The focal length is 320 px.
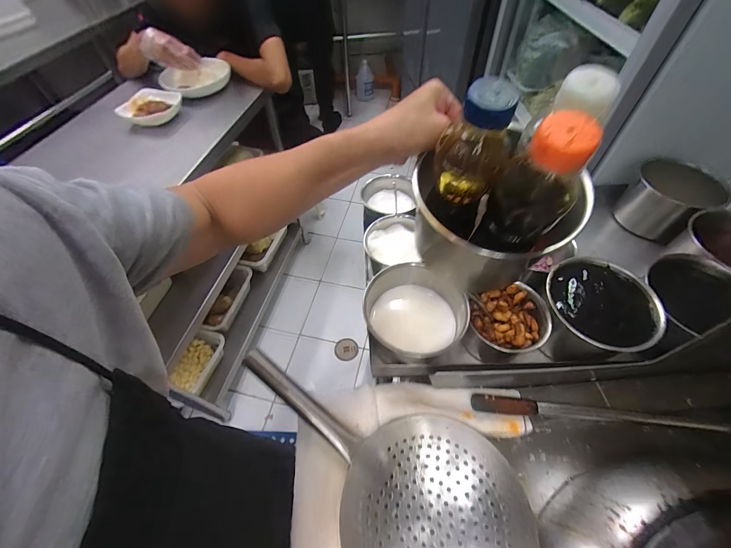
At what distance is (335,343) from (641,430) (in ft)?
3.50

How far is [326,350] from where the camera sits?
4.578 feet

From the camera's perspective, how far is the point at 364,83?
2.45 meters

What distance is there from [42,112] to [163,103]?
61.00 inches

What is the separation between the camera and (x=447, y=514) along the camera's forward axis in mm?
435

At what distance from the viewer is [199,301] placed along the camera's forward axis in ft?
3.24

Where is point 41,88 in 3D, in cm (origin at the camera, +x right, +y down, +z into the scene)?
(-172.2, -98.6, 167.7)

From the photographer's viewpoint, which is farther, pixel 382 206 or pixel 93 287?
pixel 382 206

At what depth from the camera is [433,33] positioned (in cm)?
174.8

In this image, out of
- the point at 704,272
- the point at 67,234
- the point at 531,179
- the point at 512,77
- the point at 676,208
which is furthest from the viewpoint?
the point at 512,77

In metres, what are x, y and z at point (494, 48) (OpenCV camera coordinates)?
(0.483, -0.845, 1.180)

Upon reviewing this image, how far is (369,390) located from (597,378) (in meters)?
0.36

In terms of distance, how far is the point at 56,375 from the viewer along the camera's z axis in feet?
0.59

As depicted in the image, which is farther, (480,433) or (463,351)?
(463,351)

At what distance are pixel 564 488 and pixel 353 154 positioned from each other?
54.6cm

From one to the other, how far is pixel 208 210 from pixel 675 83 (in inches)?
33.15

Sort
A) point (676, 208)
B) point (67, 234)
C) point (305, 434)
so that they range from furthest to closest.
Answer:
point (676, 208) → point (305, 434) → point (67, 234)

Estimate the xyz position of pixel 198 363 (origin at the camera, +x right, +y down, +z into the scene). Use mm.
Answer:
(-610, 326, 1150)

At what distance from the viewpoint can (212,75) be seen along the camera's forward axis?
3.172ft

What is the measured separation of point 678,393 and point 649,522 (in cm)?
23.5

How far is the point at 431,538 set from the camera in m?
0.42

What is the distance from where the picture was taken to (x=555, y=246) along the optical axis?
0.29m

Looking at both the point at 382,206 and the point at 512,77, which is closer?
the point at 382,206
